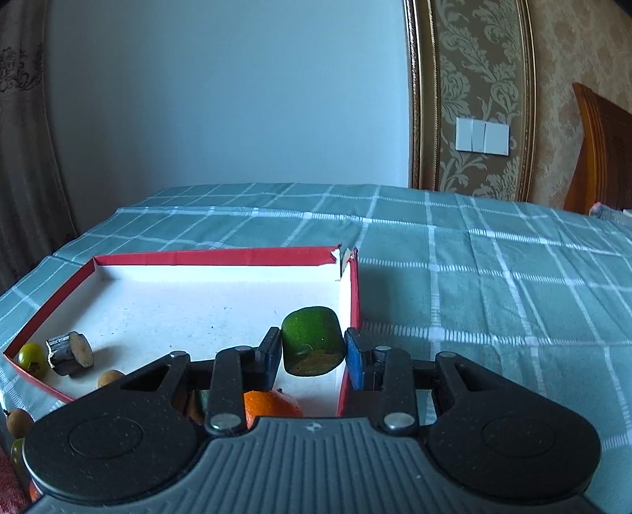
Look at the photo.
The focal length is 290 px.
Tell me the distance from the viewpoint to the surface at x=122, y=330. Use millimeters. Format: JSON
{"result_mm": 233}
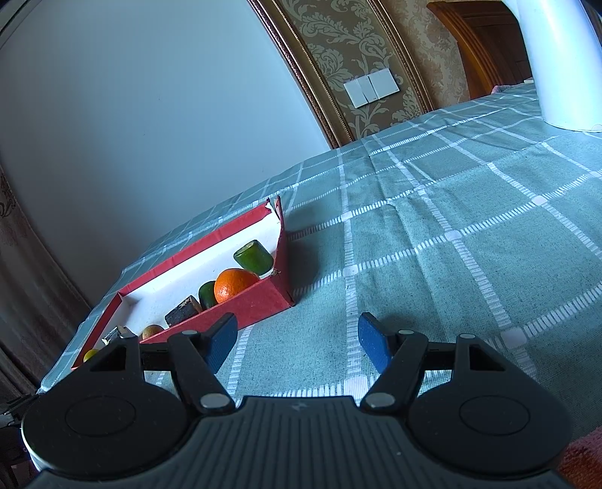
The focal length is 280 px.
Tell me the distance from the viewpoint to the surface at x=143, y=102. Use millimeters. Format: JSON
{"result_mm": 751}
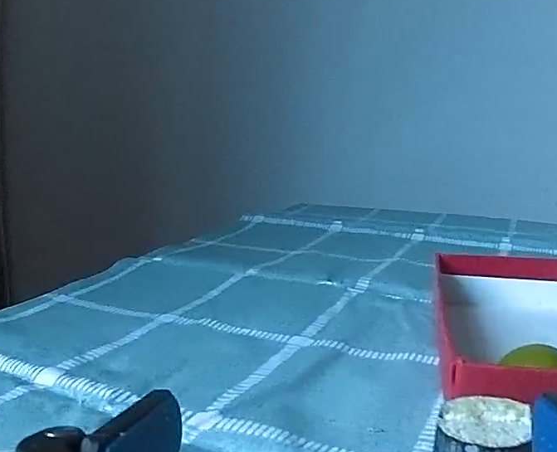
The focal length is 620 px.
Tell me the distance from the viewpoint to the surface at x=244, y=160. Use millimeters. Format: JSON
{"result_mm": 979}
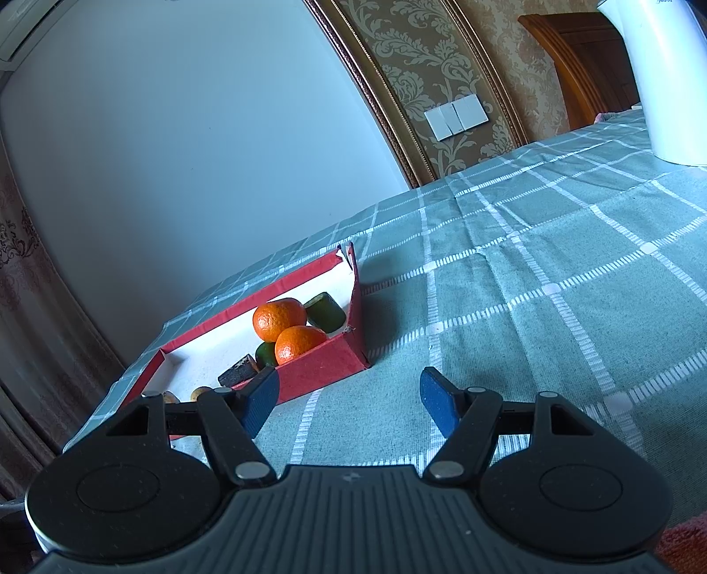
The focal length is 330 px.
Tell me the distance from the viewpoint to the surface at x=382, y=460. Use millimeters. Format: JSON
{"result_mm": 152}
